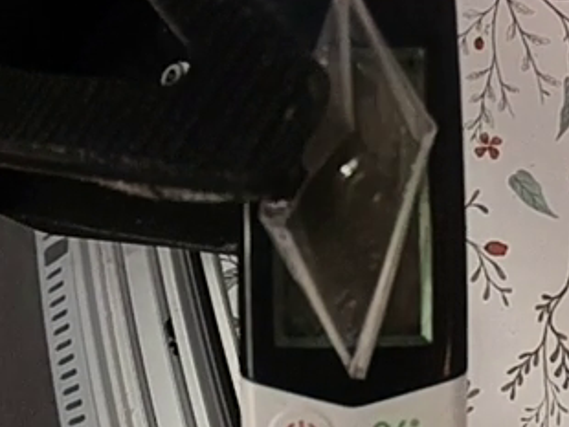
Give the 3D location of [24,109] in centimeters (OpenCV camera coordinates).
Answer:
(-2.9, -1.1, 6.5)

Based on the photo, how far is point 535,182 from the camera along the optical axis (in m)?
0.290

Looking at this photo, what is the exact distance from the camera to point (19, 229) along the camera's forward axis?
48.4cm

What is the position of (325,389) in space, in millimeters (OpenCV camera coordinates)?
(5, 21, 74)

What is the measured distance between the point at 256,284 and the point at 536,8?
303 mm

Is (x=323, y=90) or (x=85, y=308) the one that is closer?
(x=323, y=90)

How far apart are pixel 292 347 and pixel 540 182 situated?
0.821ft

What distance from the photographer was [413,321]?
73 mm

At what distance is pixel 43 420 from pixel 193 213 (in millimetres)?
373

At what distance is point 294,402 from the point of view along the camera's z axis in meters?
0.074

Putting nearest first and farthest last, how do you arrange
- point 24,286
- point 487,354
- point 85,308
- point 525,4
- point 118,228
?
point 118,228 < point 487,354 < point 525,4 < point 85,308 < point 24,286

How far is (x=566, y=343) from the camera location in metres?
0.263

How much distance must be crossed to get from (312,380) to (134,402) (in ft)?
1.094

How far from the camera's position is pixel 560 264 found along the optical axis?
0.274 meters

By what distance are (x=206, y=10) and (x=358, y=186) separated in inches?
1.08

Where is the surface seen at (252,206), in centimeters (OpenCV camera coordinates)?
(-0.4, -0.1, 7.7)

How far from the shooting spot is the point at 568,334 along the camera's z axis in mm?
264

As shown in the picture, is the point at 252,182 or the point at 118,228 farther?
the point at 118,228

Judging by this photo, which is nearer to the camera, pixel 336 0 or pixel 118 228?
pixel 336 0

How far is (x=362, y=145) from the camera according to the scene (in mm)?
75

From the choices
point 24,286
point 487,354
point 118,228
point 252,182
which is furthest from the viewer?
point 24,286

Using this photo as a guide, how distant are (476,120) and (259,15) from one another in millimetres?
273

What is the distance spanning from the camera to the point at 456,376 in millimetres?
73
